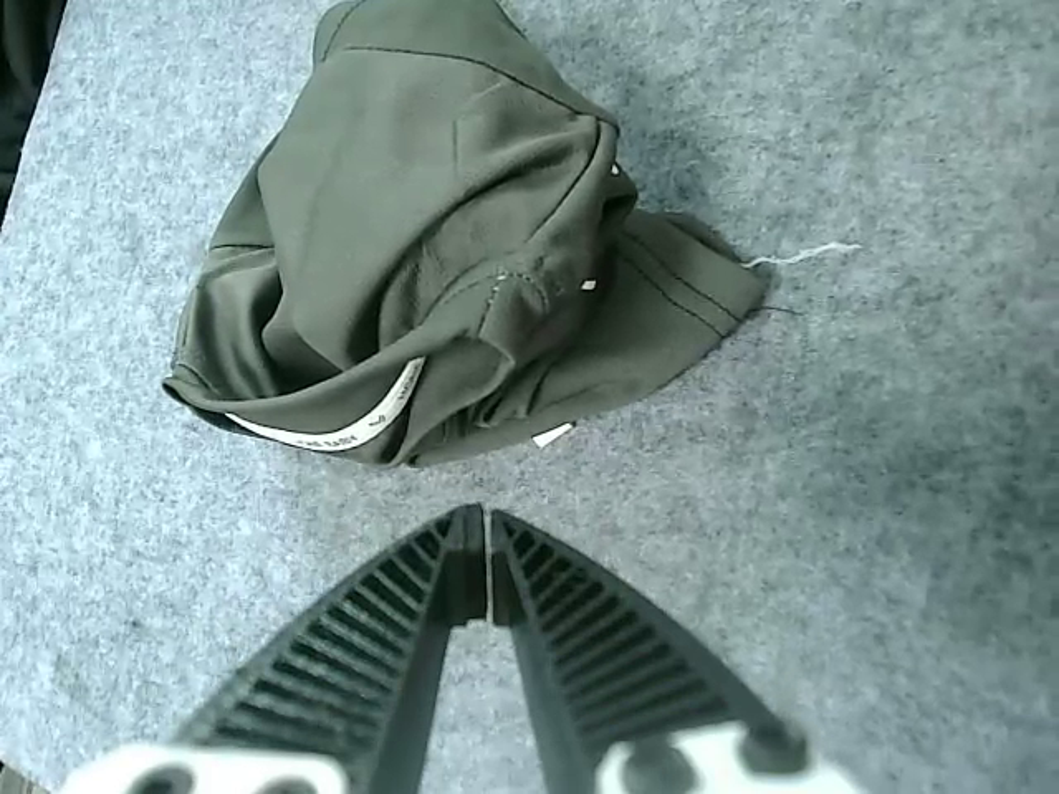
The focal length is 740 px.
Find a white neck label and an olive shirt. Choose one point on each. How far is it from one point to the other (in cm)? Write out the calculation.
White neck label: at (323, 439), depth ≈ 21.5 cm
Olive shirt: at (431, 250), depth ≈ 18.4 cm
Difference in the image plane ≈ 6.0 cm
Depth difference = 21.5 − 18.4 = 3.1 cm
Distance = √(difference in the image plane² + depth difference²) = √(6.0² + 3.1²) = 6.8 cm
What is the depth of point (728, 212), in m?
0.229
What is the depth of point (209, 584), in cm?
28.8
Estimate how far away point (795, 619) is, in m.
0.204
